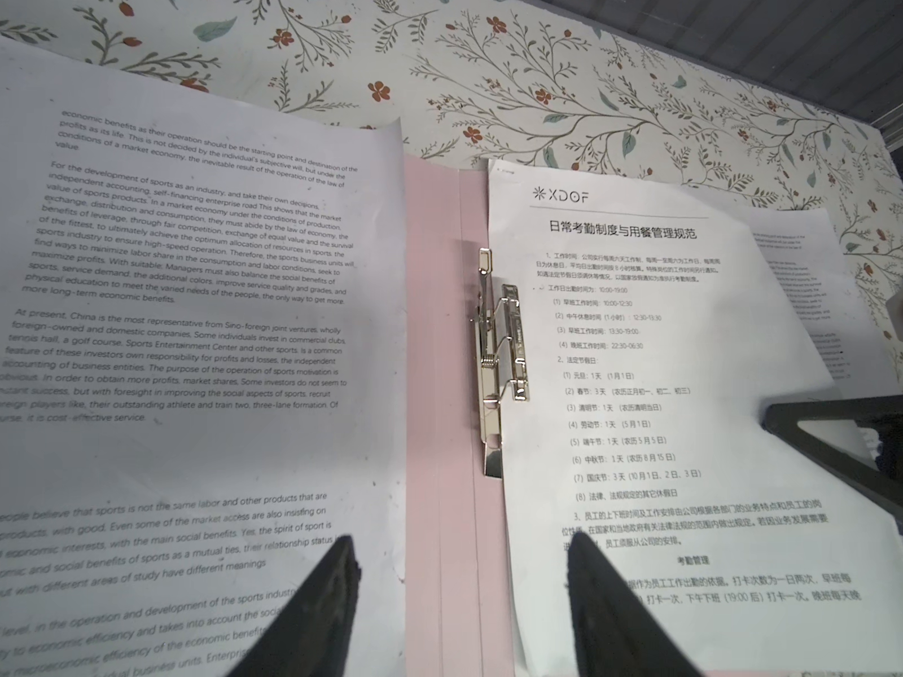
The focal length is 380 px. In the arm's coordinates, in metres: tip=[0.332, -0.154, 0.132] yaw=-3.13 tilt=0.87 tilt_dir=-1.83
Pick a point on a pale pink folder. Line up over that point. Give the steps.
Pale pink folder: at (458, 616)
Going straight down, the gripper lands at: (388, 524)
Error right in the image ≈ 0.040 m
Error up in the image ≈ -0.041 m
Image right, in the arm's axes = (cos(yaw), sin(yaw)) = (cos(-3.13), sin(-3.13)) = (-1.000, -0.012)
Image up, in the arm's axes = (-sin(yaw), cos(yaw)) = (0.012, -1.000)
Move = error right × image right + error up × image up = 0.040 × (-1.000, -0.012) + (-0.041) × (0.012, -1.000) = (-0.040, 0.041) m
Target = tip + move = (0.332, -0.154) + (-0.040, 0.041) = (0.292, -0.113) m
Distance to move = √((-0.040)² + 0.041²) = 0.057 m
Lined up before moving (within 0.02 m)? 0.057 ≥ 0.02, so no
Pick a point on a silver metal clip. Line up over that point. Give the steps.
Silver metal clip: at (488, 346)
Going straight down, the gripper lands at: (388, 524)
Error right in the image ≈ 0.055 m
Error up in the image ≈ 0.093 m
Image right, in the arm's axes = (cos(yaw), sin(yaw)) = (cos(-3.13), sin(-3.13)) = (-1.000, -0.012)
Image up, in the arm's axes = (-sin(yaw), cos(yaw)) = (0.012, -1.000)
Move = error right × image right + error up × image up = 0.055 × (-1.000, -0.012) + 0.093 × (0.012, -1.000) = (-0.054, -0.094) m
Target = tip + move = (0.332, -0.154) + (-0.054, -0.094) = (0.278, -0.248) m
Distance to move = √((-0.054)² + (-0.094)²) = 0.108 m
Lined up before moving (within 0.02 m)? 0.108 ≥ 0.02, so no
